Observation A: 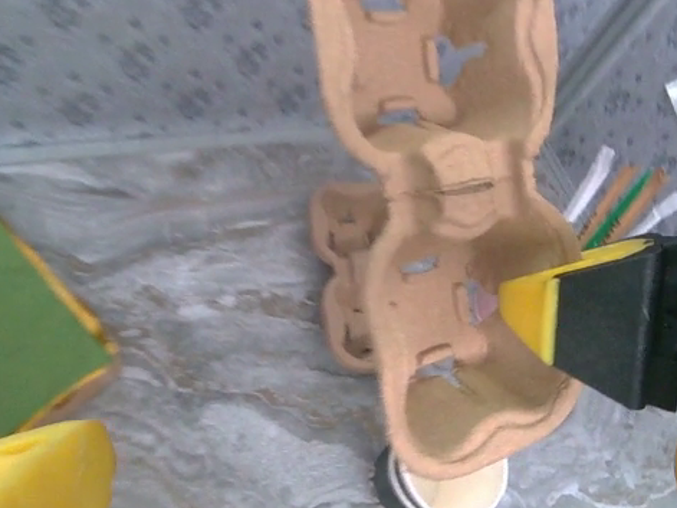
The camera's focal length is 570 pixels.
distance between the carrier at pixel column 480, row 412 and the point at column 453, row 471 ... 28 mm
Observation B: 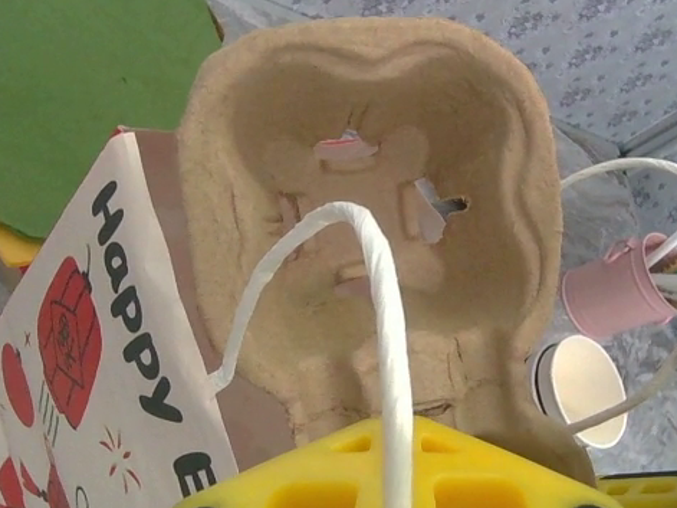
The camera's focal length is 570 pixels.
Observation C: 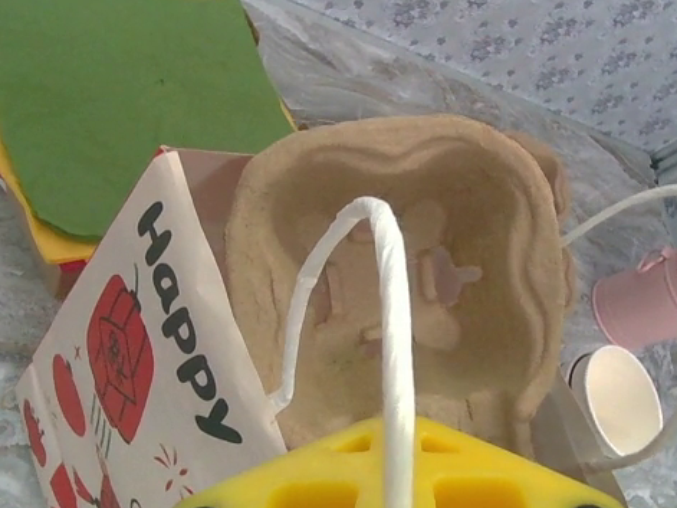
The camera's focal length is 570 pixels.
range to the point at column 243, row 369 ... 155 mm
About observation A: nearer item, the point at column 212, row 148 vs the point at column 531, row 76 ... The point at column 531, row 76
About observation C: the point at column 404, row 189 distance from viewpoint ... 194 mm
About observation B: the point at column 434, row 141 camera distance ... 182 mm
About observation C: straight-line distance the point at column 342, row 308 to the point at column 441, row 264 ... 42 mm
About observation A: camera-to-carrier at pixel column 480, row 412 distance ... 220 mm
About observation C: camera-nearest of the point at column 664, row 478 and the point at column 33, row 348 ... The point at column 33, row 348
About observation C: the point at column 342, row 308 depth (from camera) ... 209 mm
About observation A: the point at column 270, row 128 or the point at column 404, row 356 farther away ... The point at column 270, row 128
